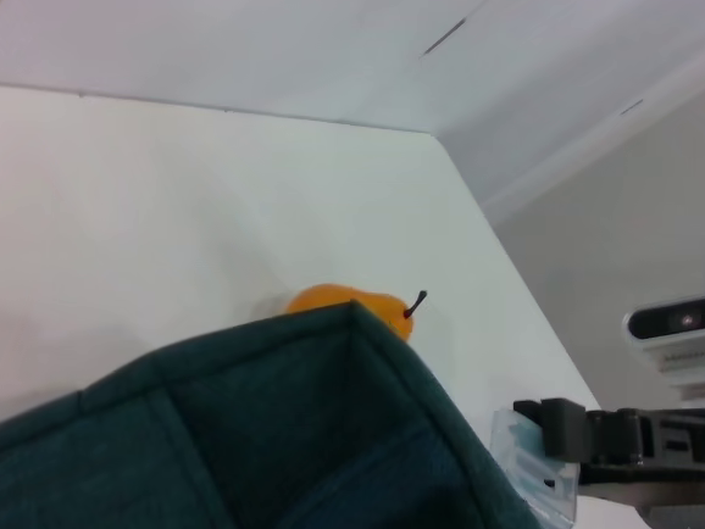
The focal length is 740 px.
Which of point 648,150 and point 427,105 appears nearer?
point 427,105

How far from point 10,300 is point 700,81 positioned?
1.24 meters

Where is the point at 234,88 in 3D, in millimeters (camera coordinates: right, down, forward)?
(-85, -127, 538)

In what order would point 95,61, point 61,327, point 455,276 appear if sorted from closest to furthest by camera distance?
1. point 61,327
2. point 95,61
3. point 455,276

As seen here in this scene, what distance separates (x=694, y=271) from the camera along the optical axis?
1411mm

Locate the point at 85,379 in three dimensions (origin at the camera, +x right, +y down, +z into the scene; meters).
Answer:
(-0.128, 0.056, 0.358)

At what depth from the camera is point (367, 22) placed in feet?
1.78

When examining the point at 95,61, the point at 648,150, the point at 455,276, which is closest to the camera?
the point at 95,61

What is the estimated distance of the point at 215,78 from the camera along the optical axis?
1.679ft

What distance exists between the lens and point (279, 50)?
0.52 meters

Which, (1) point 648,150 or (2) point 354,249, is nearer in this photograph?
(2) point 354,249

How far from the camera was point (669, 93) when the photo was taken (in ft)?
4.08

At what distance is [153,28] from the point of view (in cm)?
42.8

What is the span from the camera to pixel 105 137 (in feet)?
1.49

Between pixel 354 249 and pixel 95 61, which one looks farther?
pixel 354 249

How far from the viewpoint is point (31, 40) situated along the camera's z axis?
0.39 metres

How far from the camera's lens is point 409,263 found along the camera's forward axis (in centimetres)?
66.6

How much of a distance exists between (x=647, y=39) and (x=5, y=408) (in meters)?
0.85

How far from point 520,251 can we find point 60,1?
4.210 ft

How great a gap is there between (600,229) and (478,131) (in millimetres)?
641

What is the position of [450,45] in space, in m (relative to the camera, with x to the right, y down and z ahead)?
(0.085, -0.190, 0.653)

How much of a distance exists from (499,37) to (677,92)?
27.96 inches

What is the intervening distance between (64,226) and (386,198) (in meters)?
0.35
